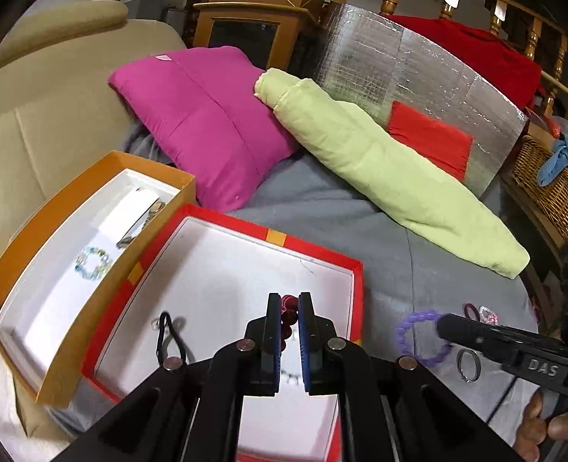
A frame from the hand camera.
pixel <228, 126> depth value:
363 millimetres
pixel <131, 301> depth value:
224 millimetres
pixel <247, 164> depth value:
389 millimetres
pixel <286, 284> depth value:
289 millimetres
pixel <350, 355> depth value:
72 millimetres
